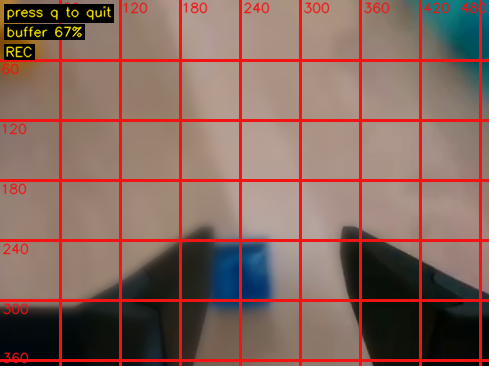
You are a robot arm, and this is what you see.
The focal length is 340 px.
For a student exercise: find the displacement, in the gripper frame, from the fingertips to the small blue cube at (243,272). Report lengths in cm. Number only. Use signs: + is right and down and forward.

[-1.2, 4.9, 5.1]

